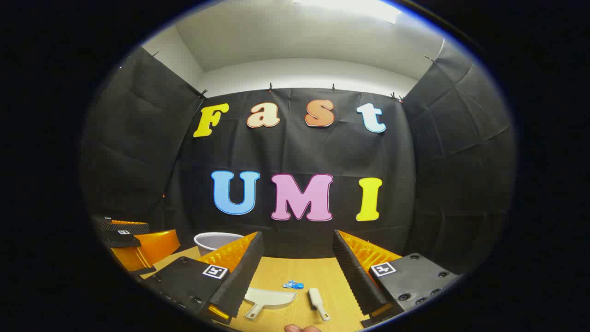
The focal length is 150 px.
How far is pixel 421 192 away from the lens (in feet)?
2.26

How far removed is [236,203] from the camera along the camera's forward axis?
2.723ft

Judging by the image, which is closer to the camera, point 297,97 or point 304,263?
point 304,263

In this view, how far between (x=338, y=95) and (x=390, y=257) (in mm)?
1185

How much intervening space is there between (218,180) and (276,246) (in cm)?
59.6

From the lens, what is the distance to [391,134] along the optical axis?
2.855 ft

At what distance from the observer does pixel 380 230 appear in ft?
2.46

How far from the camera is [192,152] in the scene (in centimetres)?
92.1

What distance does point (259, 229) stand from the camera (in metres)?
0.80

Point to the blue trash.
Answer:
(292, 284)

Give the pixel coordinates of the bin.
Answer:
(216,240)

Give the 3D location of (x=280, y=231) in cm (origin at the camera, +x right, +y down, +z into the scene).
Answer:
(-9.2, 40.9, 79.1)

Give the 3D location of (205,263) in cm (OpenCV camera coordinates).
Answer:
(-5.4, 6.4, 5.8)

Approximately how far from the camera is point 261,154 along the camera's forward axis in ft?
2.91

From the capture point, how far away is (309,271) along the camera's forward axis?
1.971 ft

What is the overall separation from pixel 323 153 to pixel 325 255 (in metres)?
0.72

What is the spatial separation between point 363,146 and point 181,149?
130.7cm

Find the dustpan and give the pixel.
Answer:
(269, 299)

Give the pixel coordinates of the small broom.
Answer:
(318, 301)

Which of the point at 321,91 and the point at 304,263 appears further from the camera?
the point at 321,91
